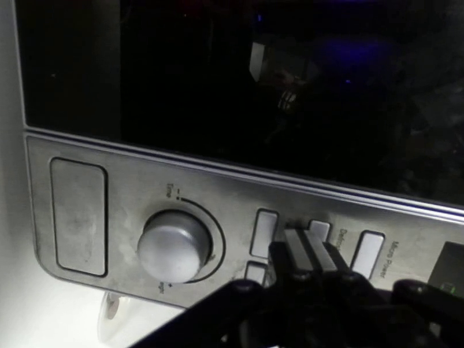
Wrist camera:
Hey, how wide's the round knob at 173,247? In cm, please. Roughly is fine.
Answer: roughly 3 centimeters
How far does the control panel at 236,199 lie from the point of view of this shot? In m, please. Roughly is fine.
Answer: roughly 0.18 meters
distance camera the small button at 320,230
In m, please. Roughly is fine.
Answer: roughly 0.18 meters
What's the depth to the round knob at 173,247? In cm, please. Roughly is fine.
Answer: roughly 19 centimeters
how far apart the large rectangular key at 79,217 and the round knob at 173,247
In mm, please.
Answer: roughly 55 millimeters
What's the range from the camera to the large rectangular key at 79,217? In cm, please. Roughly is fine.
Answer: roughly 21 centimeters
